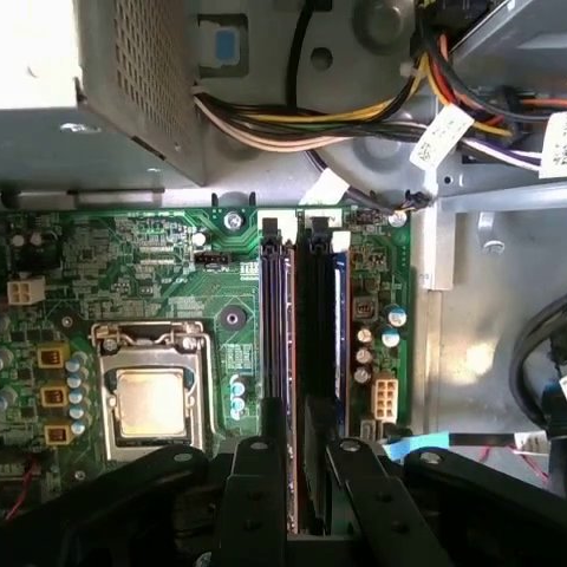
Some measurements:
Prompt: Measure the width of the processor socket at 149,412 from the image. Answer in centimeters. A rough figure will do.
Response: 3 cm

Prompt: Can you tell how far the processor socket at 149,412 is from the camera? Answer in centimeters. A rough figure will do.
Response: 21 cm

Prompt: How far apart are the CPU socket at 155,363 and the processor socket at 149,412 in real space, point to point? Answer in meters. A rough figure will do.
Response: 0.02 m

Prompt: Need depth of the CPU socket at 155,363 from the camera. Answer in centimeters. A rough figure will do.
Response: 21 cm

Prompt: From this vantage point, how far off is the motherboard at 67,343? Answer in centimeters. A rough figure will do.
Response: 21 cm

